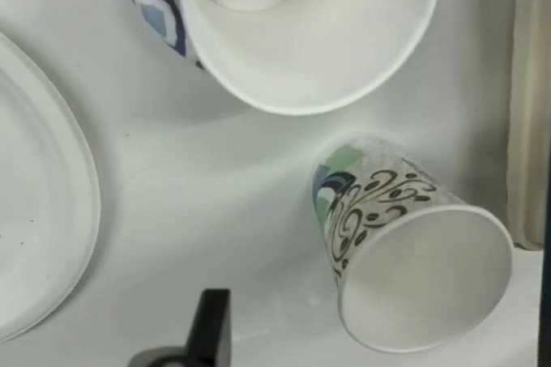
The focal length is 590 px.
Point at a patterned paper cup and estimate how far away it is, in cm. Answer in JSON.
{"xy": [418, 245], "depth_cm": 27.1}
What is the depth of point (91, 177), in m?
0.319
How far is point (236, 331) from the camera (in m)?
0.427
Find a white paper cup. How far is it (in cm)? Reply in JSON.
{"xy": [299, 55], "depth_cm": 23.9}
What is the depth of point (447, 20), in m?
0.327
